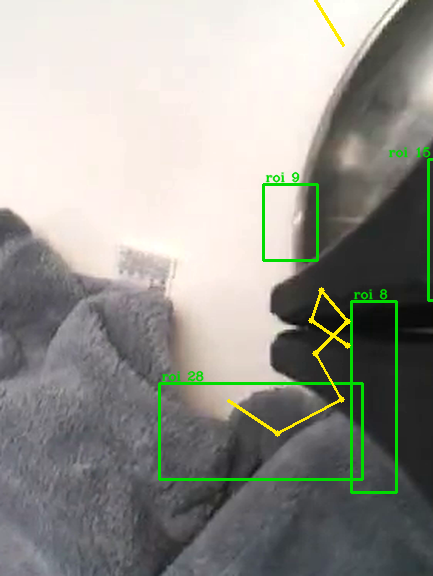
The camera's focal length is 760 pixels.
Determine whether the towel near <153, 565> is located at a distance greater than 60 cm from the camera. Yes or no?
No

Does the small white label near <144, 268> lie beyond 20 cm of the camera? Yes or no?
Yes

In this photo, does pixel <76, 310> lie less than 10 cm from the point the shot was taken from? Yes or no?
No

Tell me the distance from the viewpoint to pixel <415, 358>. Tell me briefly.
7.6 cm.

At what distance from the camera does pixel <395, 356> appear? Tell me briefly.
Estimated at 8.1 cm.

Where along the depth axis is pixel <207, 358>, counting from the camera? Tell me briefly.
About 34.3 cm.

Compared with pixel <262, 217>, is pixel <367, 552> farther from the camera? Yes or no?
No

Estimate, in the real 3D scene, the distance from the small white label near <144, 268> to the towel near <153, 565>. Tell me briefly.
approx 13.3 cm

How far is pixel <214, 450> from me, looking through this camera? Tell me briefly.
Its depth is about 28.5 cm.

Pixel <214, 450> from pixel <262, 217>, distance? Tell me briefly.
Approximately 10.4 cm.

